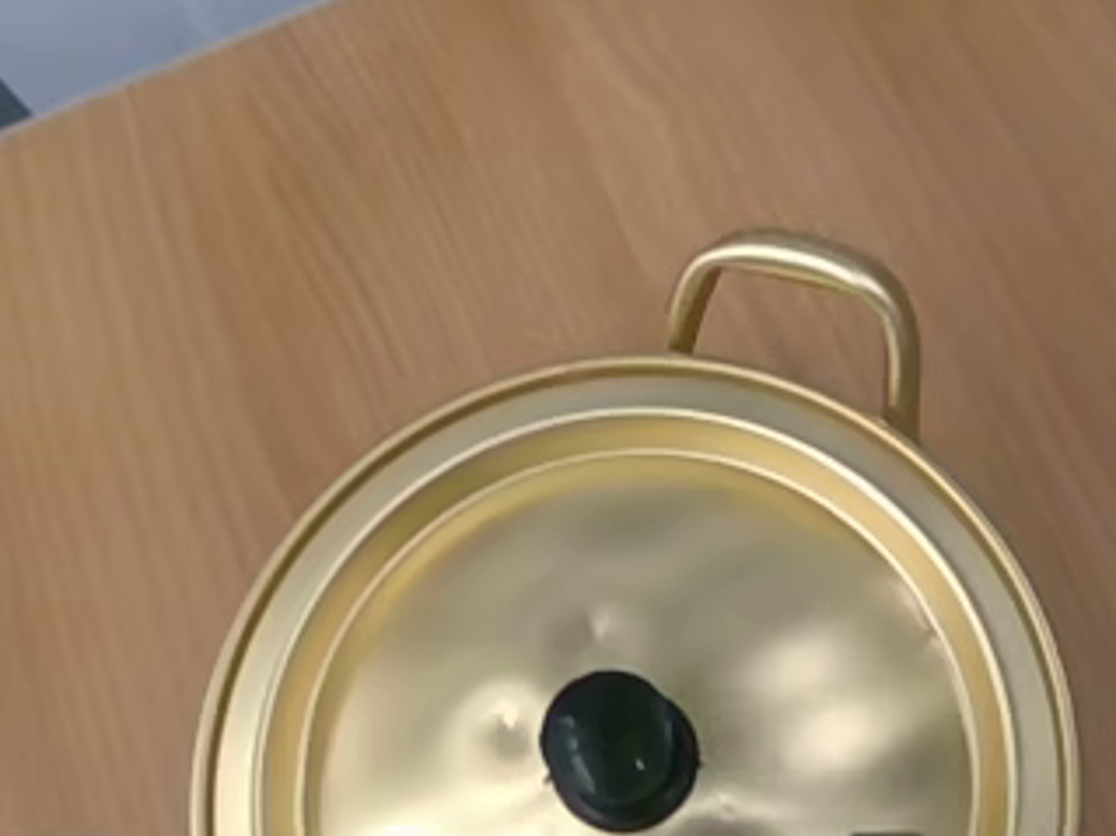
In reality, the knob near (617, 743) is 3 cm wide.
